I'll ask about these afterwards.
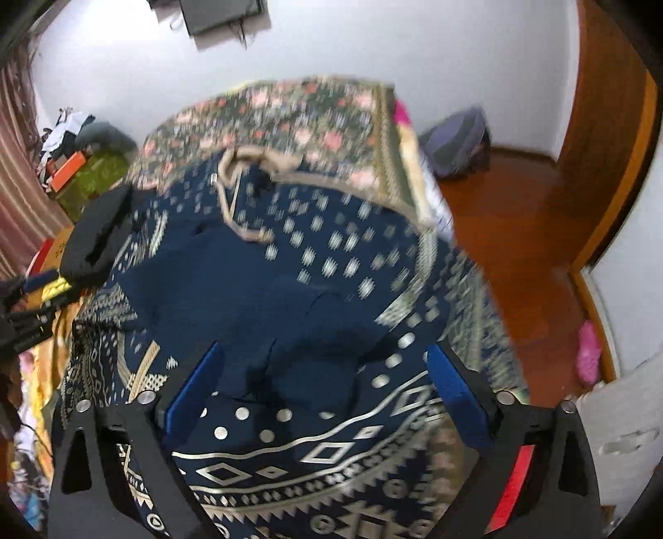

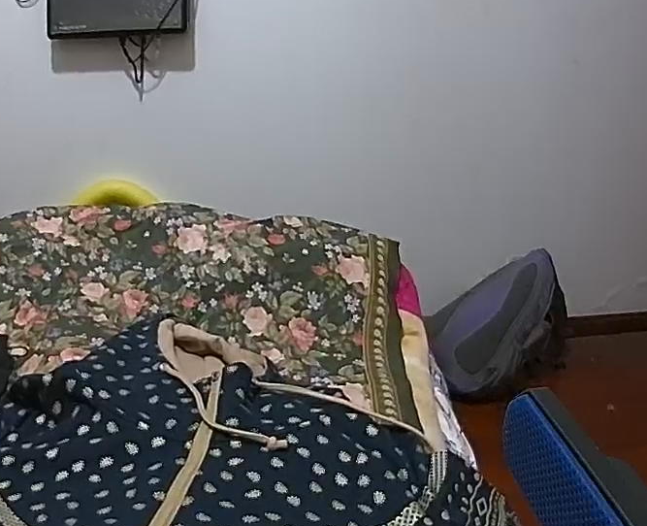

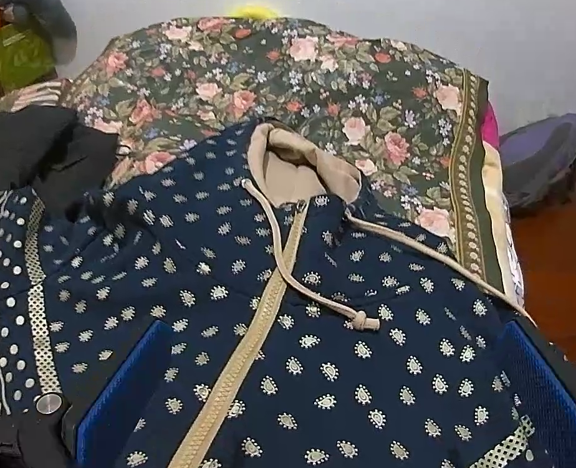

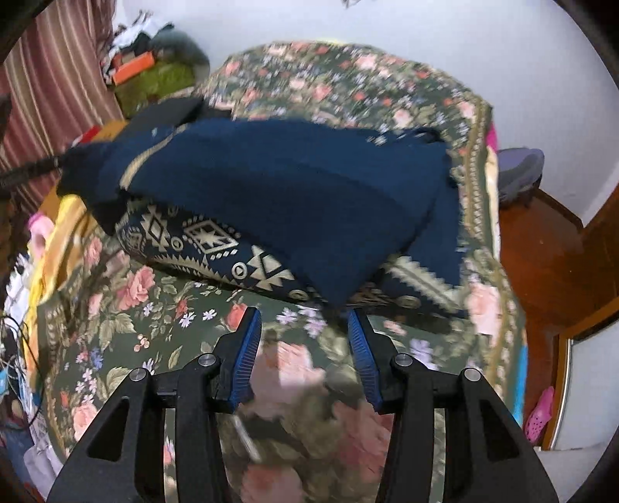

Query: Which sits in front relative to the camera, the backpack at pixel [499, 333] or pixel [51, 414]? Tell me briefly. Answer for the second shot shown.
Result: That would be pixel [51, 414].
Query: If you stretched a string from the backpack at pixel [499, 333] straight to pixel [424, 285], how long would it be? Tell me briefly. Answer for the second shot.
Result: Approximately 14.1 in.
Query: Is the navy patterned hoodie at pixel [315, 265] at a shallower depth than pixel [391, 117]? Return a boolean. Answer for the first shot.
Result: True
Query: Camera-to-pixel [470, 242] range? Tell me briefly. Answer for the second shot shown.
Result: Depth: 72.4 in.
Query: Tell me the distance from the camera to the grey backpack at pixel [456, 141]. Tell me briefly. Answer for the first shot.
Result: Estimated at 39.5 in.
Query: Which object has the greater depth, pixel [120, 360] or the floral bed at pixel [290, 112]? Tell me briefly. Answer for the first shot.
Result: The floral bed at pixel [290, 112] is further away.
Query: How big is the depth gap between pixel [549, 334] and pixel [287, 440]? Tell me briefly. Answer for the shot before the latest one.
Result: My estimate is 27.2 in.
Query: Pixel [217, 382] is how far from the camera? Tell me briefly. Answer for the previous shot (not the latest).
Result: It's roughly 8.4 in from the lens.
